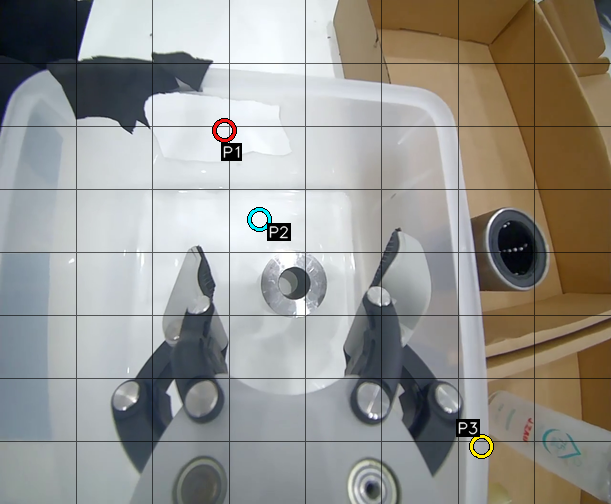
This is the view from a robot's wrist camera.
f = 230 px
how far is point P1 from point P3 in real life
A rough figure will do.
approx. 0.19 metres
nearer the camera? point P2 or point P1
point P1
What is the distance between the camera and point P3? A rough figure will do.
approx. 0.08 metres
